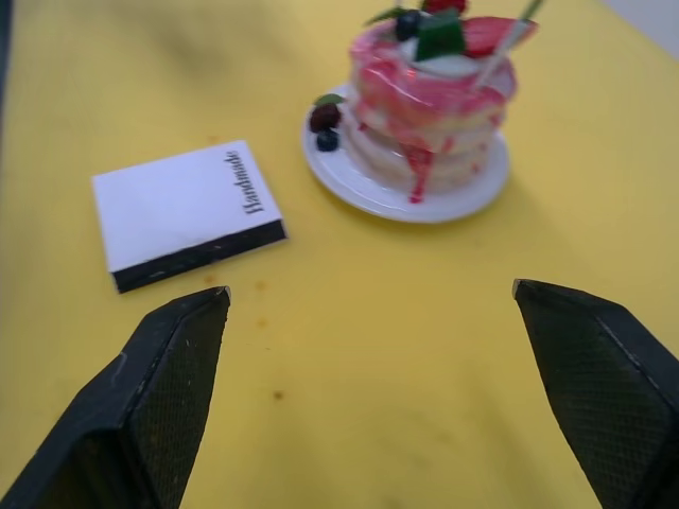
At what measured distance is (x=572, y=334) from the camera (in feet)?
0.261

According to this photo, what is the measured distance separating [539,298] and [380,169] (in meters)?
0.137

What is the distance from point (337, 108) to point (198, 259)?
11.5cm

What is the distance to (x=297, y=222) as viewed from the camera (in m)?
0.223

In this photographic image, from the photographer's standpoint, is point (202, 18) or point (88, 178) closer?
point (88, 178)

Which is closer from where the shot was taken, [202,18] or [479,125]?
[479,125]

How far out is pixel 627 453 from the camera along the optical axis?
0.064m

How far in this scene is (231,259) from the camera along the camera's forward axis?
20.8 centimetres

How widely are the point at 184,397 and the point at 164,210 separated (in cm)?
15.9

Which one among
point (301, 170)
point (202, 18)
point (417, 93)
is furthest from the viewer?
point (202, 18)

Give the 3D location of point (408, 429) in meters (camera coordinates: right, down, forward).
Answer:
(0.026, 0.068, 0.158)

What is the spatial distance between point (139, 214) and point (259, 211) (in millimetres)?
60

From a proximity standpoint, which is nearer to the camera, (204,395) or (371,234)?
(204,395)

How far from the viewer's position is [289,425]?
0.161 meters

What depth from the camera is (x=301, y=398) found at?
0.170m

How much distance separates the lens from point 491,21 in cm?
18.8

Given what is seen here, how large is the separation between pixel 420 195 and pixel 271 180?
84mm

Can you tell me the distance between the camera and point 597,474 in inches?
2.80

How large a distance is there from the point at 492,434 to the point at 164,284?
6.07 inches

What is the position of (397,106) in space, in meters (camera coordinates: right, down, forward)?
(0.026, -0.066, 0.187)

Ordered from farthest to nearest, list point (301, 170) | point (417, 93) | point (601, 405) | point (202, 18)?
point (202, 18) > point (301, 170) > point (417, 93) > point (601, 405)

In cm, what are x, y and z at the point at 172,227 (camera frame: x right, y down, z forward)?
(-8.3, -1.2, 20.7)

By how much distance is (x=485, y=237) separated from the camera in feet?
0.736
